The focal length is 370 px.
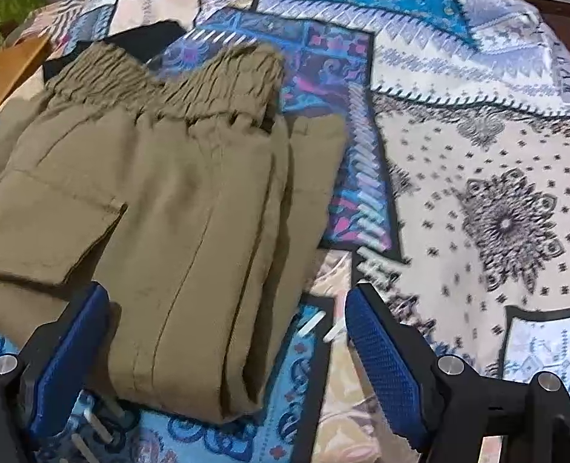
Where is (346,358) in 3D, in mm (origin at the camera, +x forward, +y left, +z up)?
(133, -24, -47)

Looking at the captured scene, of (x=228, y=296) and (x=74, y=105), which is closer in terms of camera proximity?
(x=228, y=296)

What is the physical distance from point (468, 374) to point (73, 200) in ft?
0.494

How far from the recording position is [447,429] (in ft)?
0.198

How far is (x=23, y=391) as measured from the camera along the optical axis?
0.059 meters

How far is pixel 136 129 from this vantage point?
0.545ft

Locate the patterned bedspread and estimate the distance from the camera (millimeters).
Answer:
(478, 169), 282 millimeters

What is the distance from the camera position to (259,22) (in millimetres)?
323

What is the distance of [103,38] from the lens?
0.518 m

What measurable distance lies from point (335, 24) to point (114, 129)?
0.881 ft

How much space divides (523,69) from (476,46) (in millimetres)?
67

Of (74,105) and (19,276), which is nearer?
(19,276)

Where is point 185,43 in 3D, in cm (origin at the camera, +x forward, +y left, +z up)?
(31.2, 9.0, 17.6)

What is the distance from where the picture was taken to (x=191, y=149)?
0.160m

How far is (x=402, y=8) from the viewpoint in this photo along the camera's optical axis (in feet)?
1.162

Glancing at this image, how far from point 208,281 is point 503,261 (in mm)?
205

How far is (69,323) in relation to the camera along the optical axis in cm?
8.2
